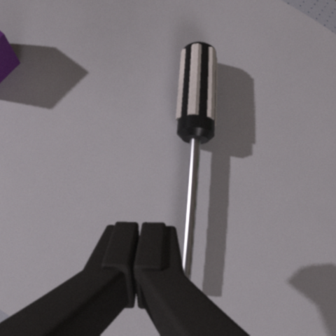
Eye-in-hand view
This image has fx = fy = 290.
Query: Okay, the screwdriver at (195, 126) versus the surface at (125, 52): which one's closer to the camera?
[1] the surface at (125, 52)
[2] the screwdriver at (195, 126)
Result: 2
Query: The surface at (155, 136) — depth?
[1] 0.16 meters
[2] 0.10 meters
[3] 0.04 meters
[4] 0.06 meters
Result: 1
Query: Depth of the surface at (310, 197) from the viewer?
[1] 0.60 meters
[2] 0.31 meters
[3] 0.16 meters
Result: 3
Query: For this image, determine the depth of the surface at (149, 33).
[1] 0.31 meters
[2] 0.18 meters
[3] 0.10 meters
Result: 2
Query: Tell me: the surface at (216, 37) or the surface at (64, 187), which is nearer the camera?
[1] the surface at (64, 187)
[2] the surface at (216, 37)
Result: 1
Query: What's the depth of the surface at (179, 295) in this frame?
[1] 0.06 meters
[2] 0.03 meters
Result: 1
